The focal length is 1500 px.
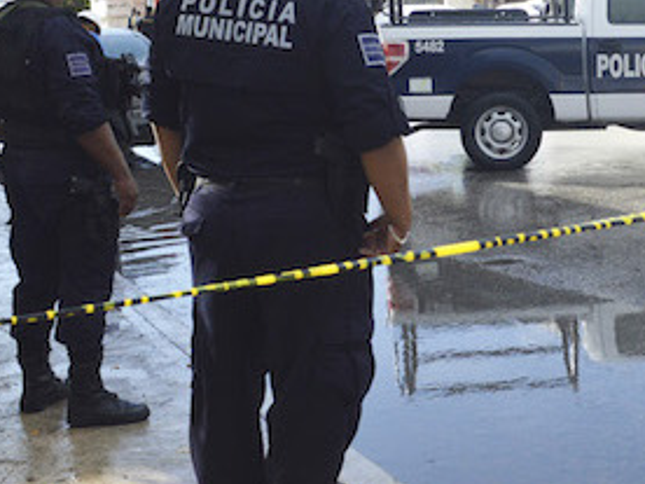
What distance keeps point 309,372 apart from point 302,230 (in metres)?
0.37

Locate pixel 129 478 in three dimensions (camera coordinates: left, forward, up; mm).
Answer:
(651, 5272, -803)

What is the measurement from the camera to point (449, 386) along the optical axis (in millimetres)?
6437

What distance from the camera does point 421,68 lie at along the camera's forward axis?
1302 centimetres

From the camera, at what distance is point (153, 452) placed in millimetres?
5564

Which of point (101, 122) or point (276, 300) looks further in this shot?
point (101, 122)

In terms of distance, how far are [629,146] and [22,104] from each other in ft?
35.1

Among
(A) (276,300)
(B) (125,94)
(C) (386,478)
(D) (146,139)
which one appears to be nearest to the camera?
(A) (276,300)

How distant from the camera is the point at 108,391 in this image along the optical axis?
19.8ft

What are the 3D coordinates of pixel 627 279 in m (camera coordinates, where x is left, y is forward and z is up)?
(-1.73, 8.42, -0.22)

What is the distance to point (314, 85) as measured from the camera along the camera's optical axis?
3868 mm

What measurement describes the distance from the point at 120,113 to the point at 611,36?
7635mm

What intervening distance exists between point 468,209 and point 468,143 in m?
1.92

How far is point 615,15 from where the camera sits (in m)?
13.0

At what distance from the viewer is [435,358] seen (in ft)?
22.8

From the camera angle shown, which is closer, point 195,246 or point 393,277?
point 195,246

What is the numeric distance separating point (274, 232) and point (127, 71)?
8.08 feet

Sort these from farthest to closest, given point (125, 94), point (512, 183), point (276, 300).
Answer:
1. point (512, 183)
2. point (125, 94)
3. point (276, 300)

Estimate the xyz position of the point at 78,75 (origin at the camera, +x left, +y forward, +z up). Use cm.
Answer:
(88, 557, 61)

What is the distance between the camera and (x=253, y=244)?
13.0ft

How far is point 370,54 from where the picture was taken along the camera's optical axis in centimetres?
383

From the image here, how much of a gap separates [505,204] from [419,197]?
96 centimetres
